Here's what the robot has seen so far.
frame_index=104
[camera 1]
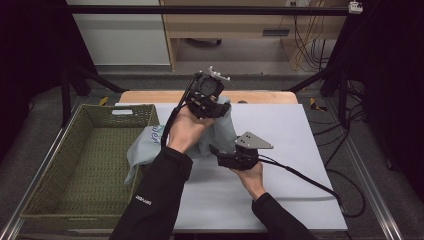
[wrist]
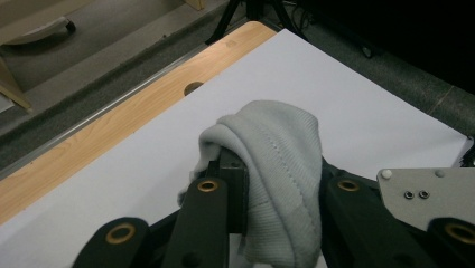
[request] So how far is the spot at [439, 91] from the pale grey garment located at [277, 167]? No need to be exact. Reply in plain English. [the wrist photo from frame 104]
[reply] Roughly 1.5 m in a straight line.
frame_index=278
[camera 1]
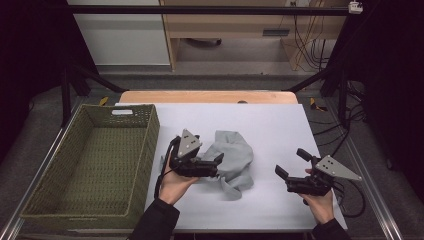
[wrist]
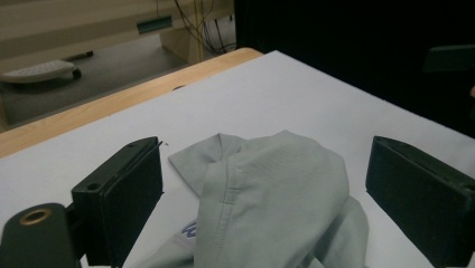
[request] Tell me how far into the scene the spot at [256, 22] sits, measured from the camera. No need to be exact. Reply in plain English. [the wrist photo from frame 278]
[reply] Around 1.1 m.
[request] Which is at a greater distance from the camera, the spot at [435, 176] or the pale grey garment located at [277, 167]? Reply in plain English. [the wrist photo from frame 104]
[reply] That's the spot at [435, 176].
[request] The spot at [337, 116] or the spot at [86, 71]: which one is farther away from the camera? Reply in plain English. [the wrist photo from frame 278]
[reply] The more distant is the spot at [86, 71].
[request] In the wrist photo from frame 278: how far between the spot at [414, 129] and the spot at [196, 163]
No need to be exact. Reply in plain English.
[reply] They're about 0.3 m apart.
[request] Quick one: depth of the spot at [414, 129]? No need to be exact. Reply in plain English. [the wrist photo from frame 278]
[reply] Somewhere near 0.4 m.
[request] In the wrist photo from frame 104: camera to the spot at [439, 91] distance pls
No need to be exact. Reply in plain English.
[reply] About 1.2 m from the camera.
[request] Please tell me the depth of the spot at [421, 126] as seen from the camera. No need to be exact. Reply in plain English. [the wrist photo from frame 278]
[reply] About 0.4 m from the camera.
